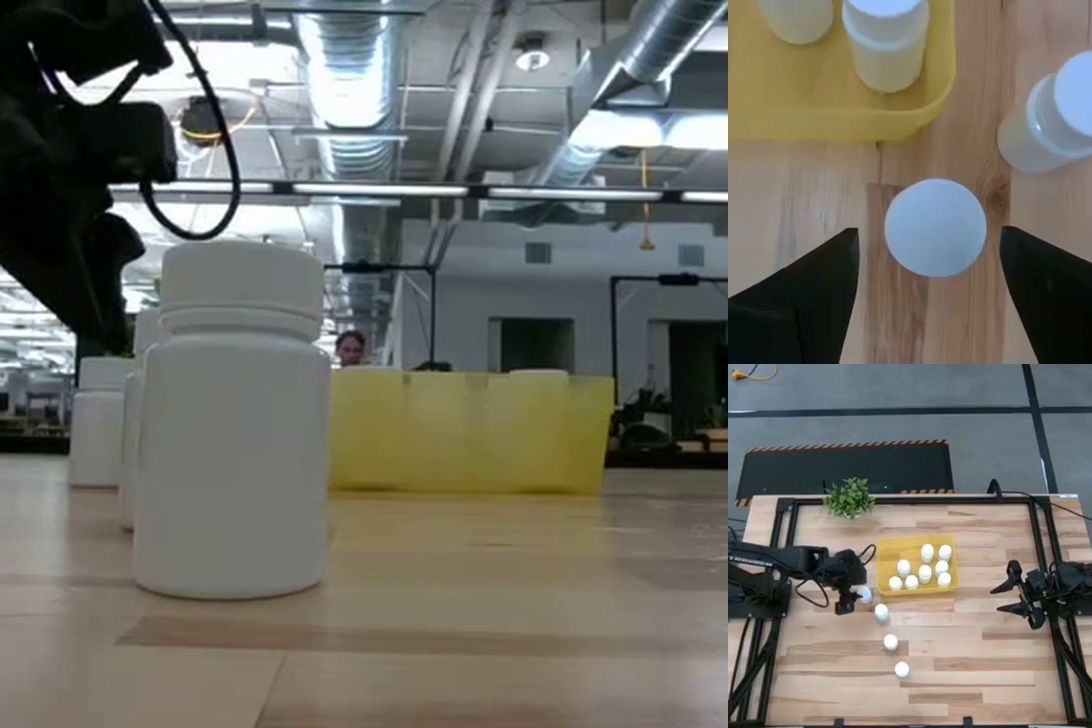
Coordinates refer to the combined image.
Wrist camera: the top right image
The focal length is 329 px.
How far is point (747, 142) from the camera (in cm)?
19.3
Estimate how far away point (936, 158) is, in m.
0.192
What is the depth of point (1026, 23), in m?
0.202
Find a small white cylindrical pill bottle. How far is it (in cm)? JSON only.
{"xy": [936, 227], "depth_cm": 11.7}
